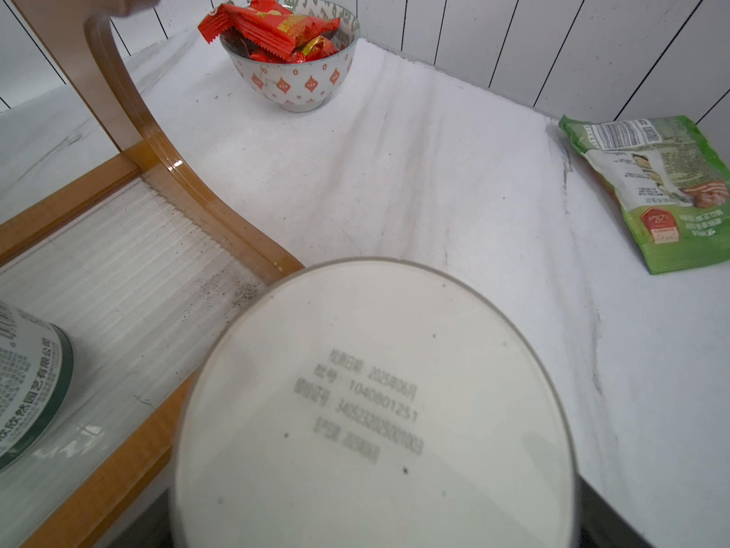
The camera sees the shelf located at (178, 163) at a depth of 0.169 m.
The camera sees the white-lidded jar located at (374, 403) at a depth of 0.075 m.
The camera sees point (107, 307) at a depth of 0.174 m.
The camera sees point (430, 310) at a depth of 0.086 m.
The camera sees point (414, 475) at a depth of 0.068 m.
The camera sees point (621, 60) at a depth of 0.295 m.
